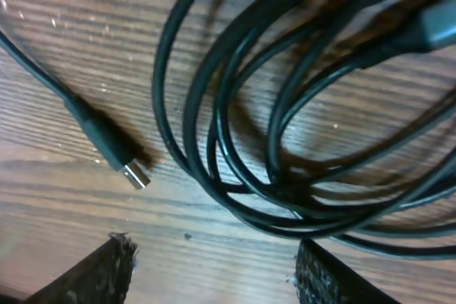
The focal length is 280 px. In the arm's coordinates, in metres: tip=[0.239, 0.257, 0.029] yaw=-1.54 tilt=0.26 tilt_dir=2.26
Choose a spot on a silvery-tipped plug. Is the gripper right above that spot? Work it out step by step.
Silvery-tipped plug: pixel (133, 175)
Where the gripper would land: (230, 202)
Gap right in the picture ~ -0.046 m
Gap up in the picture ~ 0.003 m
Picture right, in the arm's axes = (cos(yaw), sin(yaw)) = (cos(-1.54), sin(-1.54)) = (0.031, -1.000)
Picture up, in the arm's axes = (-sin(yaw), cos(yaw)) = (1.000, 0.031)
Move = gap right * picture right + gap up * picture up = -0.046 * (0.031, -1.000) + 0.003 * (1.000, 0.031) = (0.002, 0.046) m
Target = tip + move = (0.239, 0.257) + (0.002, 0.046) = (0.241, 0.303) m
Length of the move = sqrt(0.002**2 + 0.046**2) = 0.046 m
Lined up (within 0.02 m)? 0.046 >= 0.02, so no
